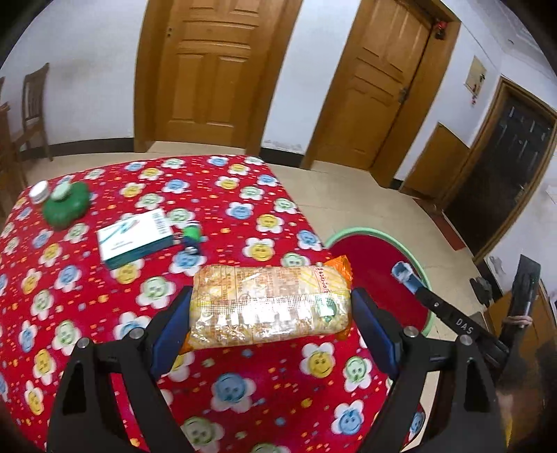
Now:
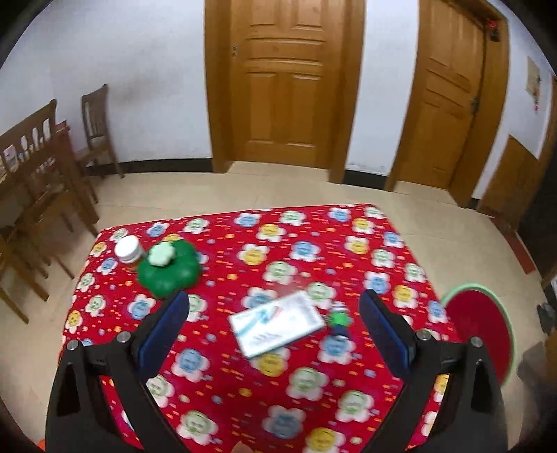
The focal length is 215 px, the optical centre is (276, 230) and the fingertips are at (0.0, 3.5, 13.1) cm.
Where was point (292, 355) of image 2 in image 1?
[146, 265]
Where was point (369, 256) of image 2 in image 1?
[237, 191]
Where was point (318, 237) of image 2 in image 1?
[192, 176]
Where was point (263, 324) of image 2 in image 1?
[121, 234]
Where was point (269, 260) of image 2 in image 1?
[143, 193]
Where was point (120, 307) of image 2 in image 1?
[28, 242]
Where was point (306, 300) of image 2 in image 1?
[161, 215]
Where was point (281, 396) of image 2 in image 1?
[131, 302]
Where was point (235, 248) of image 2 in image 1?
[119, 186]
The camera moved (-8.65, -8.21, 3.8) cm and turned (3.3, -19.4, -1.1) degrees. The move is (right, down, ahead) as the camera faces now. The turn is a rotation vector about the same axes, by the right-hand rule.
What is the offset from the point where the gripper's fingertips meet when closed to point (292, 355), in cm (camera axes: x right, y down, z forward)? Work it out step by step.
Match in image 1: (146, 265)
Lens distortion: too large to triangulate
Estimated depth ~ 19.8 cm
Right of the camera ~ 1.7 cm
Down from the camera ~ 13.2 cm
Offset = (right, down, depth) - fingertips = (1.7, 13.2, 19.8) - (0.0, 3.5, 13.1) = (1.7, 9.7, 6.7) cm
Is that point where the fingertips would close? no
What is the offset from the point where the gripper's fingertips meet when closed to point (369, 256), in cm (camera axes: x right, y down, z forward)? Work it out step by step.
Match in image 1: (237, 191)
Lens distortion: too large to triangulate
Estimated depth ~ 30.2 cm
Right of the camera ~ 14.1 cm
Down from the camera ~ 4.0 cm
Offset = (right, down, depth) - fingertips = (14.1, 4.0, 30.2) - (0.0, 3.5, 13.1) = (14.1, 0.5, 17.1) cm
Is that point where the fingertips would close? no
